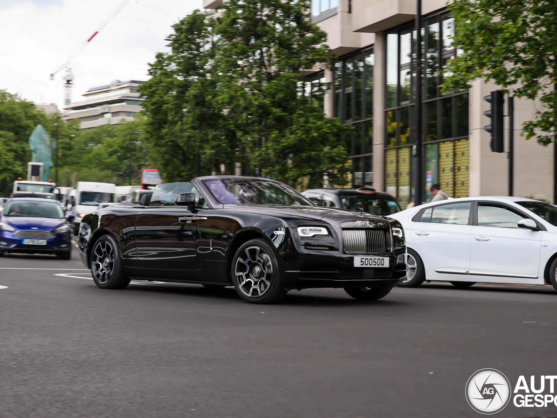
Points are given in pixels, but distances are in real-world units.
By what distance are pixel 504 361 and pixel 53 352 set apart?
10.7ft

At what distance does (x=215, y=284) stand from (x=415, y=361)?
4.37m

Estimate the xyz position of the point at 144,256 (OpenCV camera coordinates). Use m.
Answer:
(-1.79, 0.63, 10.65)

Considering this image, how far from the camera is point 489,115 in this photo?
15564 millimetres

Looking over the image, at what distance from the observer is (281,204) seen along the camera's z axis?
992 centimetres

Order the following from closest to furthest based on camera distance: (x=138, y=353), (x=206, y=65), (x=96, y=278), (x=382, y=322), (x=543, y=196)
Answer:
(x=138, y=353), (x=382, y=322), (x=96, y=278), (x=543, y=196), (x=206, y=65)

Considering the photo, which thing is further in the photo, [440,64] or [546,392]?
[440,64]

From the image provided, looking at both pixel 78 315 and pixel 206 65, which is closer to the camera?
pixel 78 315

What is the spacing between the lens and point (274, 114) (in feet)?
81.9

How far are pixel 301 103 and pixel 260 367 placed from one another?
2057cm

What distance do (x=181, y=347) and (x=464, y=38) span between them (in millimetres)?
11873

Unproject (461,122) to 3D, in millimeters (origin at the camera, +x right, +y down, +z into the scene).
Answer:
(6031, -2837, 26470)

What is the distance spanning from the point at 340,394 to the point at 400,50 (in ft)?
88.3

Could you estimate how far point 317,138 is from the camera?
24897mm

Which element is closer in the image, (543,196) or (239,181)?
(239,181)

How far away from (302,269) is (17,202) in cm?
1459

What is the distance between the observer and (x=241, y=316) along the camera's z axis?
319 inches

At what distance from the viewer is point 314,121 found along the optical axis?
81.0 feet

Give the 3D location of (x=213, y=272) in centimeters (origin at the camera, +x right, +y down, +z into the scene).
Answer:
(-78, 76, 962)

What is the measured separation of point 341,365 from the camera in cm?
550

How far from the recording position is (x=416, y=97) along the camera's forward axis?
19287 mm

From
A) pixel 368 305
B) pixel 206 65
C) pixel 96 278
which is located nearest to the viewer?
pixel 368 305

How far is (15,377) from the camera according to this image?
5042mm
